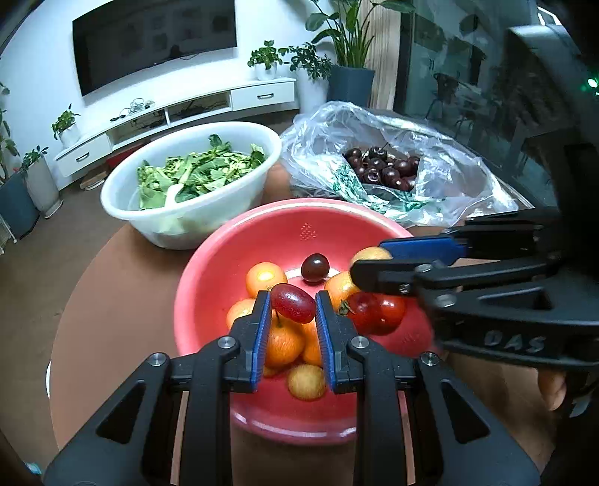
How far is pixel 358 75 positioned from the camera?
155.9 centimetres

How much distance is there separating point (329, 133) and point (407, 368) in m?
0.27

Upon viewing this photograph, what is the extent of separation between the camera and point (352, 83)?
160.3 cm

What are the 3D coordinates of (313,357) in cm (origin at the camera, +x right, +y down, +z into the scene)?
(1.5, 8.0, 14.4)

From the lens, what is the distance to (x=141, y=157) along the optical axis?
0.927 feet

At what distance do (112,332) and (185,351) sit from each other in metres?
0.14

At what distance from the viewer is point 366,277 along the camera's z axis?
0.12m

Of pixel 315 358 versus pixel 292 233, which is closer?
pixel 315 358

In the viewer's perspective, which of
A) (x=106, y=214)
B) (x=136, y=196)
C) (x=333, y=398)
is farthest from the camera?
(x=106, y=214)

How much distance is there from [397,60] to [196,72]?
193.5cm

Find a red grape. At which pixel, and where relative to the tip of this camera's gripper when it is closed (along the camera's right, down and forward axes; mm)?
(293,303), offset (1, -2, -15)

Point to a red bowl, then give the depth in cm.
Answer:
(240, 239), 19.6 cm

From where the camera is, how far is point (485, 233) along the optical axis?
105 millimetres

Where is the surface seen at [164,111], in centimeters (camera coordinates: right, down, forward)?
(-95.7, -96.7, 133.8)

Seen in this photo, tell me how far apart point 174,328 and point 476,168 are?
365 mm

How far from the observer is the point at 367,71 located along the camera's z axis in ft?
5.15

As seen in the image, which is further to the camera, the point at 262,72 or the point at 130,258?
the point at 262,72

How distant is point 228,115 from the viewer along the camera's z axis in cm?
174.5

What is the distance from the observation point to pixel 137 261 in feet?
0.79
